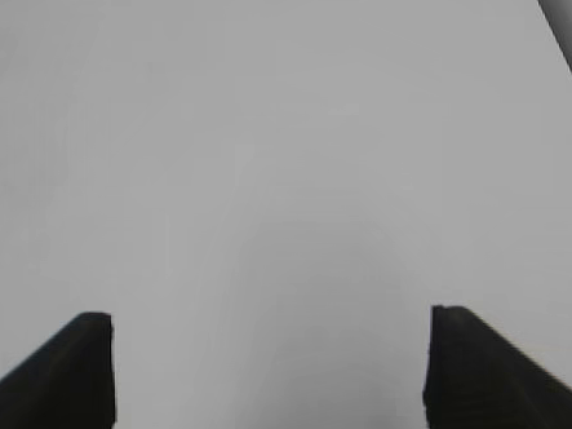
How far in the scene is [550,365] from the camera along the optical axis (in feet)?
1.173

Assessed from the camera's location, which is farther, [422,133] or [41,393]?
[422,133]

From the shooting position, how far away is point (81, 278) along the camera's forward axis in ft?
1.270

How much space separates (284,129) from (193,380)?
0.194 metres

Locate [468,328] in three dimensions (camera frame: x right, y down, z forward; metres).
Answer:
(0.031, 0.019, 0.107)

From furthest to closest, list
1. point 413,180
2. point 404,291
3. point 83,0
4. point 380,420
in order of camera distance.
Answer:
point 83,0, point 413,180, point 404,291, point 380,420

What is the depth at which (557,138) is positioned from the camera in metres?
0.453

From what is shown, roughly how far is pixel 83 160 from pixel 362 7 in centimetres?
26.4

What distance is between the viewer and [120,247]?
400mm

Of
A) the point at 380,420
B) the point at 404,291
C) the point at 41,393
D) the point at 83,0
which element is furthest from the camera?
the point at 83,0

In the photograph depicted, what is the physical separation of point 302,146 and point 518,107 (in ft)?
0.534

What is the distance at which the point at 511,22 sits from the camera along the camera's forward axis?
20.67 inches

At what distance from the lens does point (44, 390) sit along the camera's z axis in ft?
0.288

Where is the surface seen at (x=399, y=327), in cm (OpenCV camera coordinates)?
(6.6, 6.6, 36.9)

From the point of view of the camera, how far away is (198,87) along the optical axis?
1.581 ft

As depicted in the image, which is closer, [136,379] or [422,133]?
[136,379]

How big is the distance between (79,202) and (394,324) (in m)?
0.219

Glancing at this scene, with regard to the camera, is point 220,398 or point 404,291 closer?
point 220,398

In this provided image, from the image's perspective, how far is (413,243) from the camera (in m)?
0.402

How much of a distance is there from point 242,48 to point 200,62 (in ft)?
0.117

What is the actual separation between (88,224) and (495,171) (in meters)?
0.275

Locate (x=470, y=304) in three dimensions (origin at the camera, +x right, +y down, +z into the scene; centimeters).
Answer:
(11.0, 5.3, 37.8)

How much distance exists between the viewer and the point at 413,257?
39.7 cm
